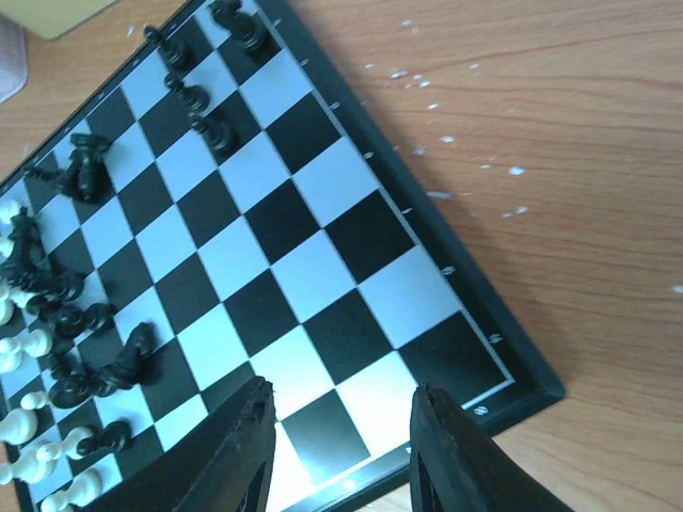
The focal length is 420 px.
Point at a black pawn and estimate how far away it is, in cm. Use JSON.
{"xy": [193, 96], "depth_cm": 22.0}
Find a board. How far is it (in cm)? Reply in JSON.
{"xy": [292, 260], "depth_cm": 19.5}
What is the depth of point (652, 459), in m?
0.15
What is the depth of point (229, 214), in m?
0.21
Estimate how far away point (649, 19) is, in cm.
17.1
